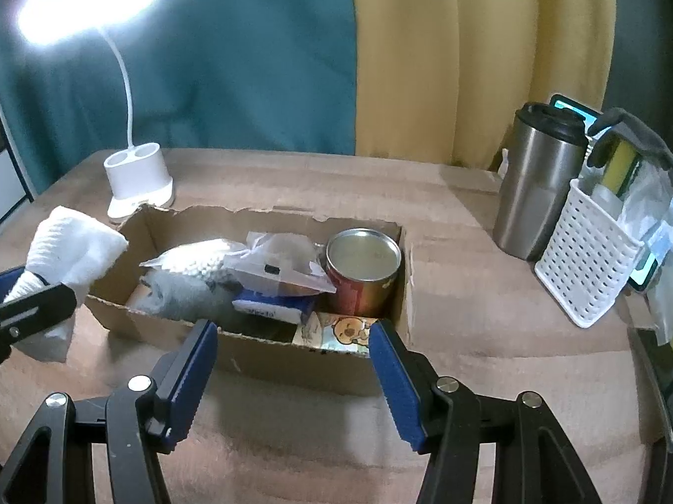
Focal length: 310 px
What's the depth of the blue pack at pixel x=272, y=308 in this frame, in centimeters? About 21.5 centimeters from the camera.
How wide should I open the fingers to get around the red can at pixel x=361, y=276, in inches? Somewhere near 2.1 inches.
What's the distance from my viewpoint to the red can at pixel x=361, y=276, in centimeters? Somewhere near 20.2 centimeters.
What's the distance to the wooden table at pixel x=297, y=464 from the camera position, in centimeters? It's roughly 16.5 centimeters from the lens.
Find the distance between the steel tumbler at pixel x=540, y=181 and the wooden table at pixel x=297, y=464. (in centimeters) Roughly 32.4 centimeters.
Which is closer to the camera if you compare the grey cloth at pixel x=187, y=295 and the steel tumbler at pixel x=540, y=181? The grey cloth, I think.
